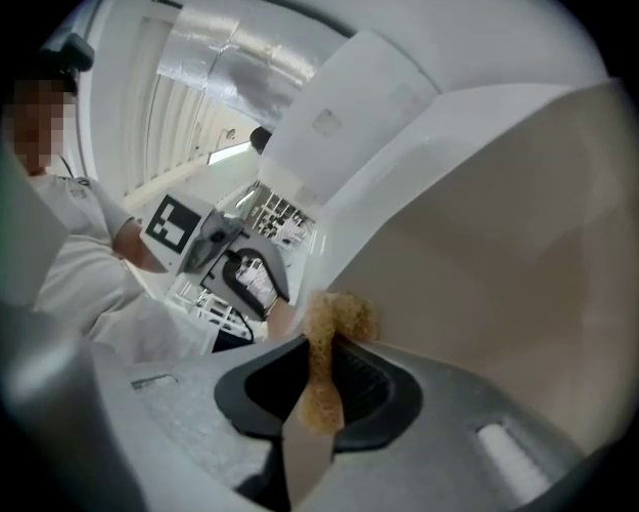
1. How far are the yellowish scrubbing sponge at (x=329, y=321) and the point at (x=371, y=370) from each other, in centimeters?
4.8 centimetres or so.
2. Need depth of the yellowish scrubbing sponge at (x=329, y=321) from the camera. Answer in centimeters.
10.4 centimetres or so.
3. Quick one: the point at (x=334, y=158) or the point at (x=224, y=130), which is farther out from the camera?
The point at (x=224, y=130) is more distant.
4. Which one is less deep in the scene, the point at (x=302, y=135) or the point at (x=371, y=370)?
That's the point at (x=371, y=370).
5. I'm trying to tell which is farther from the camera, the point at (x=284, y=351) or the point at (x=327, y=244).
That would be the point at (x=327, y=244).
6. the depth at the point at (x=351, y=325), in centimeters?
10.8 centimetres or so.
